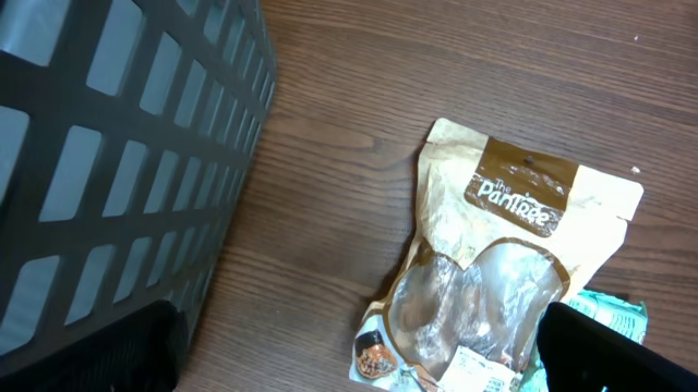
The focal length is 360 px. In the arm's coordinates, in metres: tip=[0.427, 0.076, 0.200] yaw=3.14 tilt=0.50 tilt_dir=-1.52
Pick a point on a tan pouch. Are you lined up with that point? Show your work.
Tan pouch: pixel (525, 213)
Where the gripper would land: (357, 249)
Gap right in the picture ≈ 0.130 m
Gap up in the picture ≈ 0.031 m
Picture right, in the arm's axes = (cos(yaw), sin(yaw)) = (cos(3.14), sin(3.14)) = (-1.000, 0.002)
Picture up, in the arm's axes = (-sin(yaw), cos(yaw)) = (-0.002, -1.000)
Move = gap right × picture right + gap up × picture up = 0.130 × (-1.000, 0.002) + 0.031 × (-0.002, -1.000) = (-0.130, -0.031) m
Target = tip + move = (0.427, 0.076) + (-0.130, -0.031) = (0.297, 0.045) m
Distance to move = √((-0.130)² + (-0.031)²) = 0.134 m
Lined up (within 0.02 m)? 0.134 ≥ 0.02, so no
